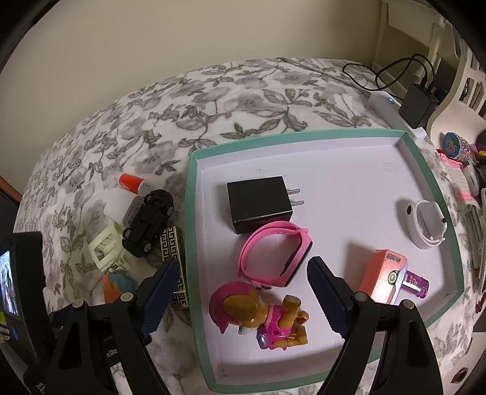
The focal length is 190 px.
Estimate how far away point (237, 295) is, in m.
0.111
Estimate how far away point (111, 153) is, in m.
0.262
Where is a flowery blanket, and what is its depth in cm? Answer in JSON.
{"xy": [147, 135], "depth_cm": 26.0}
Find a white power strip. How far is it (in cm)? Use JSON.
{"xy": [387, 107], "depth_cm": 20.0}
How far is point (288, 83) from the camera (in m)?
0.274
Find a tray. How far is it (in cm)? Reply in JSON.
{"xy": [357, 179], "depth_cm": 17.9}
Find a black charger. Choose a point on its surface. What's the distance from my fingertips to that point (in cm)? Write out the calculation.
Where the fingertips would meet: at (243, 260), depth ≈ 12.9 cm
Black charger: at (258, 202), depth ≈ 15.4 cm
Ahead = object depth − fingertip depth = 15.4 − 12.9 = 2.5 cm
Right of the fingertips ≈ 1.3 cm
Down from the fingertips ≈ -4.2 cm
Straight-line distance = √(ahead² + right² + down²) = √(2.5² + 1.3² + (-4.2)²) = 5.1 cm
